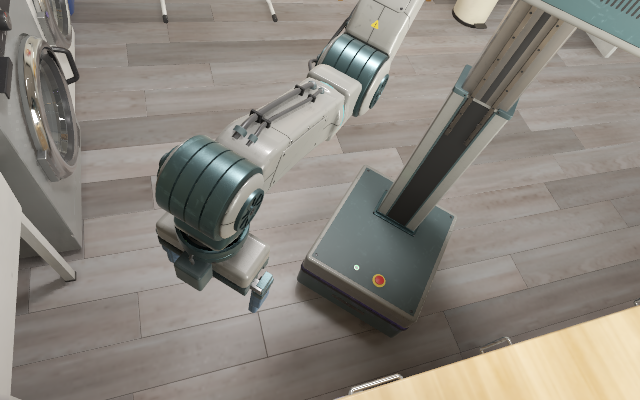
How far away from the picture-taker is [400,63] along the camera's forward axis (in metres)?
2.53

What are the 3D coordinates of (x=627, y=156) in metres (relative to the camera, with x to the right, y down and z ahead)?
(1.850, -0.262, 2.491)

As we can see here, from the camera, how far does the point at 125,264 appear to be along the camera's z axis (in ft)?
5.16

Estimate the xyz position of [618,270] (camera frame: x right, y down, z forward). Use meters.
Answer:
(1.460, 0.345, 2.024)

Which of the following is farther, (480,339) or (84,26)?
(84,26)

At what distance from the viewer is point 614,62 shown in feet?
9.91

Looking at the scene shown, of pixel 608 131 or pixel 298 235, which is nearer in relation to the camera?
pixel 298 235

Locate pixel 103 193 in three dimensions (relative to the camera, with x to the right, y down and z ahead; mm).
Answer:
(-892, -27, 1706)

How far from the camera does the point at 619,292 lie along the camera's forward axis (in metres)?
1.96

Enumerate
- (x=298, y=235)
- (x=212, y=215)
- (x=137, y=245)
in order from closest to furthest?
(x=212, y=215), (x=137, y=245), (x=298, y=235)

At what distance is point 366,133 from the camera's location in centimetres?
217.0

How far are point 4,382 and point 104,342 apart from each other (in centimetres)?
59.9

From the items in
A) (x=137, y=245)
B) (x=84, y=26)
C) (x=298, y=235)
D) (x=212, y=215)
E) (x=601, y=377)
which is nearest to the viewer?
(x=212, y=215)

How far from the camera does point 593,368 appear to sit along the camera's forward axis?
2.444 feet

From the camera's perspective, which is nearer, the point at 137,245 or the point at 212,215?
the point at 212,215

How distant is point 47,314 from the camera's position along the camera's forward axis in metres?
1.43

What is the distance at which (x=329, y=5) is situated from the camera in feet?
8.85

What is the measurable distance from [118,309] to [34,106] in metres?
0.74

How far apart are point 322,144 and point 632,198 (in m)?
1.77

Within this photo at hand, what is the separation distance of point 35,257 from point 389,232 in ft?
4.31

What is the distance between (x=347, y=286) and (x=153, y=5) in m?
1.98

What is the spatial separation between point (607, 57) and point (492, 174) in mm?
1688

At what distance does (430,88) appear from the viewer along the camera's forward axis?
2.46 m
